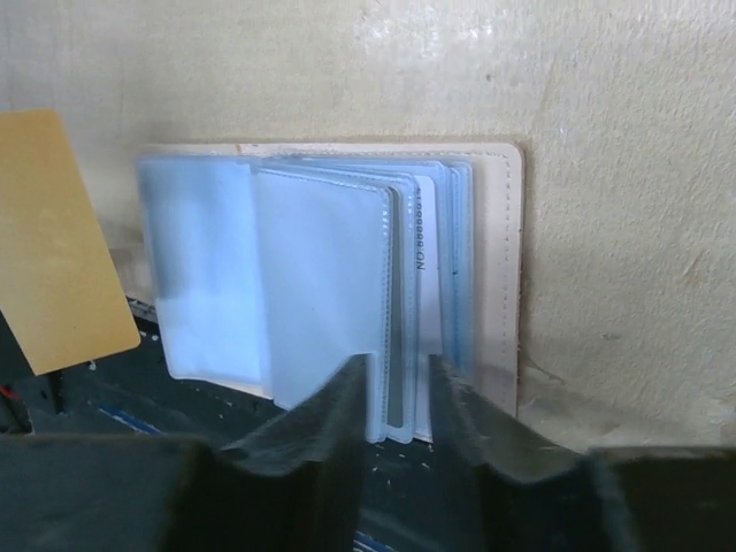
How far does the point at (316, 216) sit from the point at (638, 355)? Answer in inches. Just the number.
4.1
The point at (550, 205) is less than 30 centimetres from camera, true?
yes
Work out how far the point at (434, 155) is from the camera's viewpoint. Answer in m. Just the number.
0.147
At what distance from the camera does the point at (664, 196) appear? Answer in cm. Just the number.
11.8
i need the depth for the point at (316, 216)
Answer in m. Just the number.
0.164
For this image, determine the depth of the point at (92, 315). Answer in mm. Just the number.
178
